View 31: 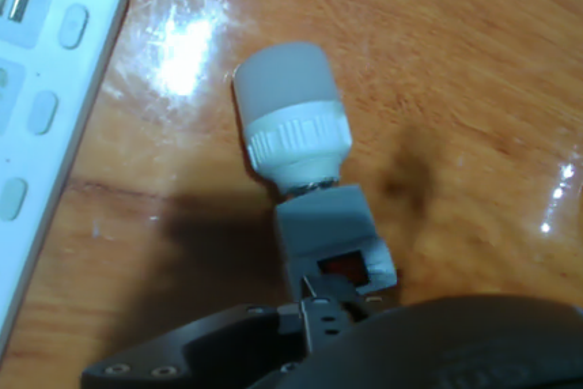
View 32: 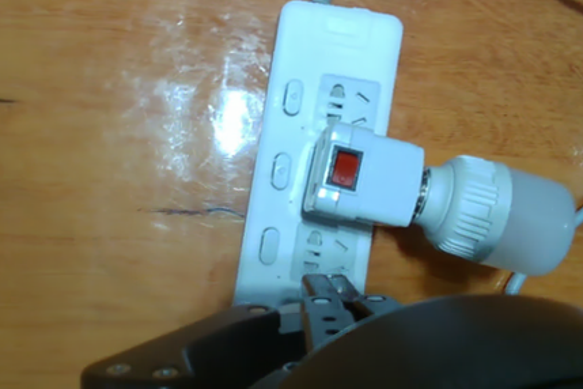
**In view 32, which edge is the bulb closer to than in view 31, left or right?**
right

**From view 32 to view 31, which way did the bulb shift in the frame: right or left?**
left

